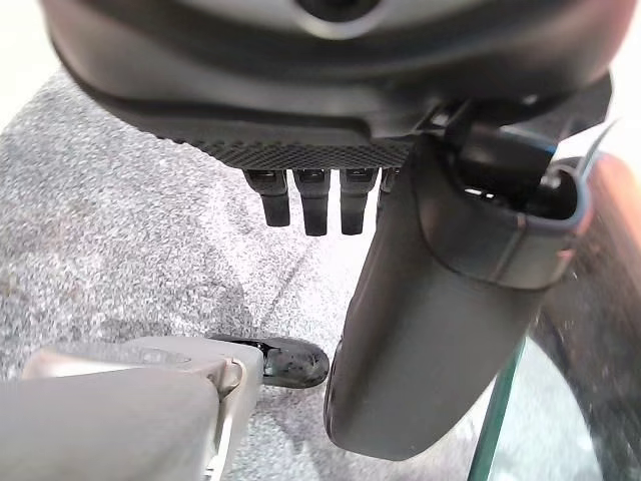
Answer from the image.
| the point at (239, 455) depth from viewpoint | 39.7 centimeters. |
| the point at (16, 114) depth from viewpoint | 43.7 centimeters. |
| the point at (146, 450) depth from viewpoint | 9.2 centimeters. |
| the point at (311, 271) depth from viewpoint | 49.6 centimeters. |
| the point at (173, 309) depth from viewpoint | 42.4 centimeters. |
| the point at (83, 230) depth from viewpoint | 41.7 centimeters. |
